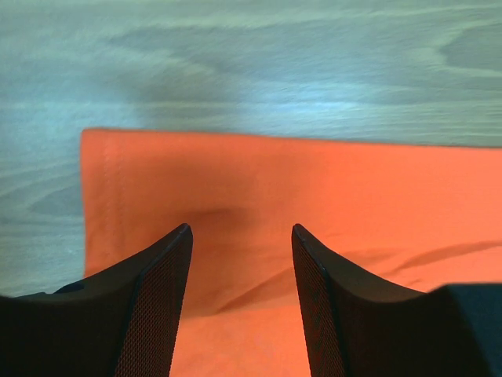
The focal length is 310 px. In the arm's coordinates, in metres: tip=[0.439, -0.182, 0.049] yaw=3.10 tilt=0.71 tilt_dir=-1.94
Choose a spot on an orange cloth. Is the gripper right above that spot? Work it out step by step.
Orange cloth: pixel (410, 212)
Going straight down, the gripper lands at: (228, 214)
Offset right in the picture ≈ 0.126 m
Offset up in the picture ≈ -0.008 m
Picture right, in the arm's axes = (cos(yaw), sin(yaw)) = (cos(3.10), sin(3.10)) = (-0.999, 0.042)
Picture up, in the arm's axes = (-sin(yaw), cos(yaw)) = (-0.042, -0.999)
Move = offset right × picture right + offset up × picture up = 0.126 × (-0.999, 0.042) + (-0.008) × (-0.042, -0.999) = (-0.126, 0.013) m
Goal = tip + move = (0.439, -0.182) + (-0.126, 0.013) = (0.313, -0.169) m
Length of the move = √((-0.126)² + 0.013²) = 0.127 m
Lined up (within 0.02 m)? 0.127 ≥ 0.02, so no
